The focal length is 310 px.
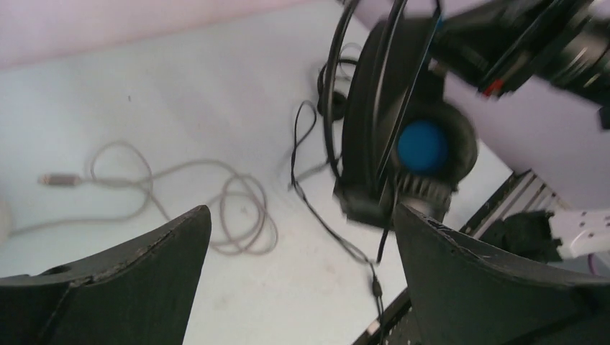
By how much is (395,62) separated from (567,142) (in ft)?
2.294

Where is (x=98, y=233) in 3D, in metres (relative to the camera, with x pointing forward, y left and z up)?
(0.443, 0.303, -0.087)

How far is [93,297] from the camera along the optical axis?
2.55 inches

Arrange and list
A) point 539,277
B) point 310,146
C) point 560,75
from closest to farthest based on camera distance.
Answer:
point 539,277 → point 560,75 → point 310,146

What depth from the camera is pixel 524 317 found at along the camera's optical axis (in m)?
0.060

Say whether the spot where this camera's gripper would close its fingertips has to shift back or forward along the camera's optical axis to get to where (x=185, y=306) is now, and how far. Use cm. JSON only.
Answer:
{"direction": "back", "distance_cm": 3.5}

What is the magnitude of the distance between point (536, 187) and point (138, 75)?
0.927m

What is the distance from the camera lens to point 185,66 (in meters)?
0.636

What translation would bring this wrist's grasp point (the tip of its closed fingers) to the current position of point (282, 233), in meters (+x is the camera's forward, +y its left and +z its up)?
(0.370, 0.040, -0.084)

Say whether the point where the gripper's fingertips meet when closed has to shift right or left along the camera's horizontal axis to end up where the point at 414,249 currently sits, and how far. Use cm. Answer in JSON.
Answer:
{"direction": "right", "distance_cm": 4.4}

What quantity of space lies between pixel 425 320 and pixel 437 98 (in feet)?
0.815

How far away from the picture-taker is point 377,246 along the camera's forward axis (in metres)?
0.557

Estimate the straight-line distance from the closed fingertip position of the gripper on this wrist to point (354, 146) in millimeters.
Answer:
83

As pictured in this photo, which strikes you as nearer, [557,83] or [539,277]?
[539,277]

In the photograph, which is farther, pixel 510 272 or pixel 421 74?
pixel 421 74

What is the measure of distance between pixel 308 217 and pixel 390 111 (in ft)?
1.189

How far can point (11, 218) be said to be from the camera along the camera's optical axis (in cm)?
42.3

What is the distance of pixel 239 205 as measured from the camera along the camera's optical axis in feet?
1.714

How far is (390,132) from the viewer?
0.684ft

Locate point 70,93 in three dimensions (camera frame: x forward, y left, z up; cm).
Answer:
(53.7, 41.7, 14.1)

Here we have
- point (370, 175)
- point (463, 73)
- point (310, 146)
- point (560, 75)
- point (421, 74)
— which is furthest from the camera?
point (310, 146)

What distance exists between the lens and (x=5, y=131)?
0.476 metres

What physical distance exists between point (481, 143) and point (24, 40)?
3.180ft

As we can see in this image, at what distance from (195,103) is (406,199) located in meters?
0.485

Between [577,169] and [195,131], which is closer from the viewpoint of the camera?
[195,131]

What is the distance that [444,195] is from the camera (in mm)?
269

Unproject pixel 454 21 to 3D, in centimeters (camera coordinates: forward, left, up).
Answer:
(26.6, -12.8, 13.2)
